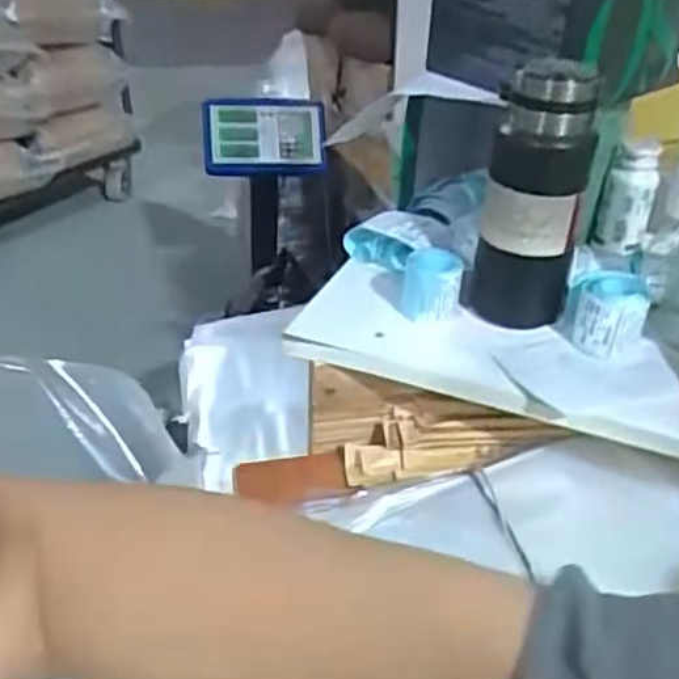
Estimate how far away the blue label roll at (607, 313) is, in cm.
68.5
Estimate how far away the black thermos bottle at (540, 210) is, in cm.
66.8
